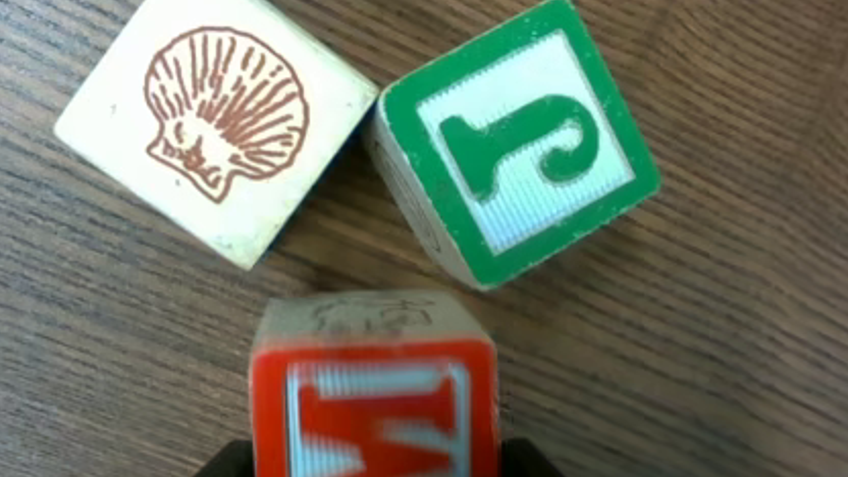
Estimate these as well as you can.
To stop the red-and-white neighbour cube at [372, 359] from being pushed sideways into the green cube at [502, 139], which side of the red-and-white neighbour cube at [372, 359] should a stopper go on, left or right, as the camera sees it?
right
Rotating the picture 90 degrees counterclockwise, which would sit farther right, the green cube at [502, 139] or the red-and-white neighbour cube at [372, 359]?
the red-and-white neighbour cube
To put the green cube at [502, 139] on the opposite side of the red-and-white neighbour cube at [372, 359] in the camera's view, should it be moved right or left?
left
